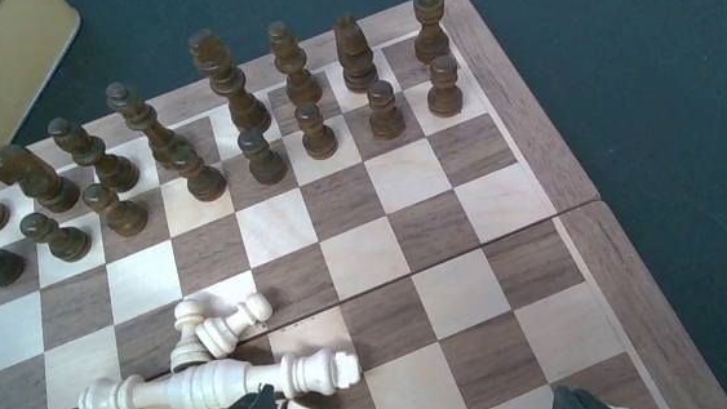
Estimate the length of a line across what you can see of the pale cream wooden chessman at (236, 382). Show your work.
Actual size ≈ 10.3 cm
Endpoints: (78, 405), (360, 365)
Apparent size = √((360 - 78)² + (405 - 365)²) = 285 px
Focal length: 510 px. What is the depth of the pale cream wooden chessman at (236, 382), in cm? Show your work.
Depth = focal length · actual size / apparent size = 510 · 10.3 / 285 = 18.4 cm
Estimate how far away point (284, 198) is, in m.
0.224
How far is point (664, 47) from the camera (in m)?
0.265
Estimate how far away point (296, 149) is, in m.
0.234
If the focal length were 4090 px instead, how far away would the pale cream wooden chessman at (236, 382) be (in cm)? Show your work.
Depth = focal length · actual size / apparent size = 4090 · 10.3 / 285 = 147.8 cm
